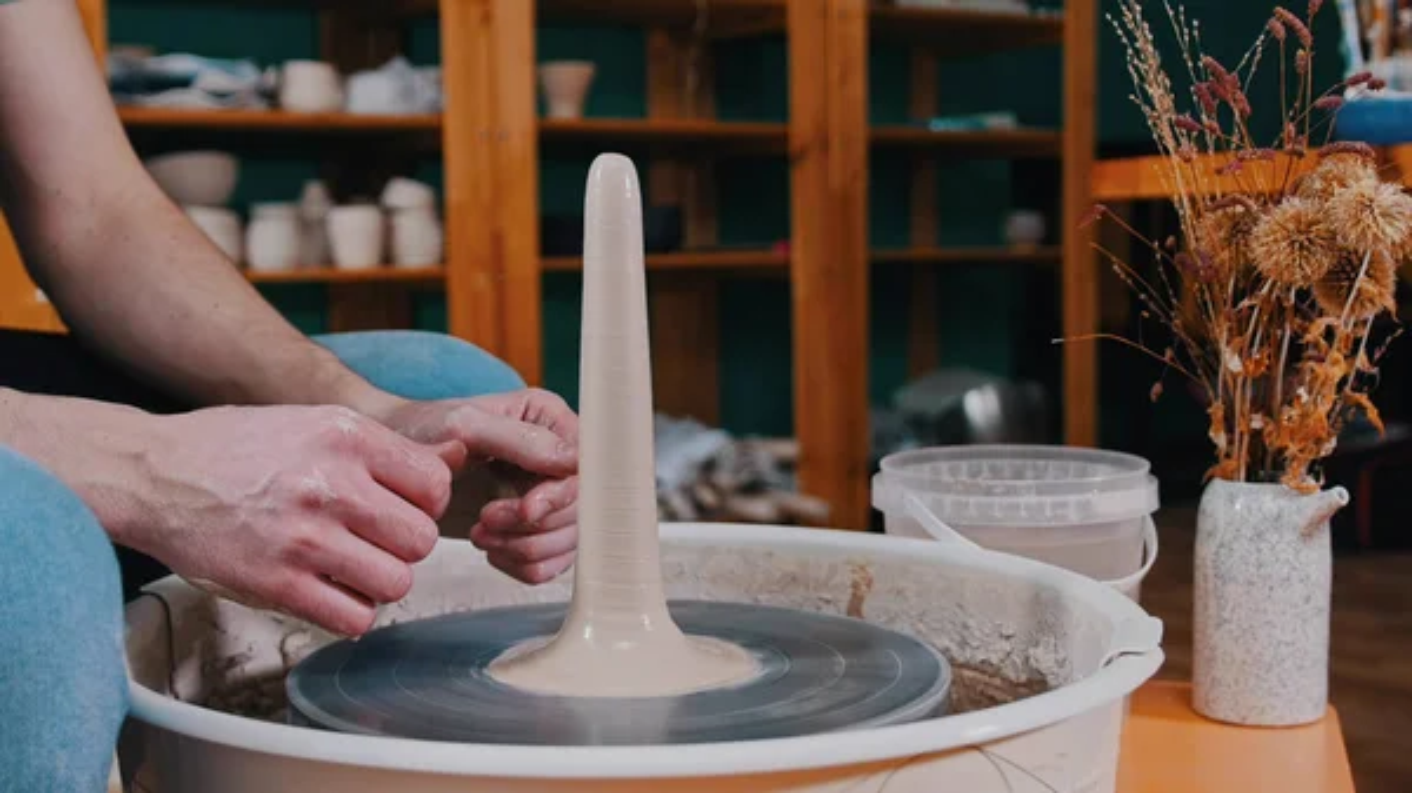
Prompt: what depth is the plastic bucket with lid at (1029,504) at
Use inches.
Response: Estimated at 57.9 inches.

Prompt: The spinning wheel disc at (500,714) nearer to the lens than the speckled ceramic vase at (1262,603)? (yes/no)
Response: yes

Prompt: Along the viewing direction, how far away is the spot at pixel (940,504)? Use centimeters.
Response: Somewhere near 148.2 centimeters.

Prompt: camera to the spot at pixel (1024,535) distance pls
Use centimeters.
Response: The camera is 148.3 centimeters from the spot at pixel (1024,535).

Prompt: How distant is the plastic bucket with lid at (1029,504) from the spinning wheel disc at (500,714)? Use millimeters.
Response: Just about 462 millimeters.

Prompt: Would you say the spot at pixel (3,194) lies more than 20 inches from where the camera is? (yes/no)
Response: yes

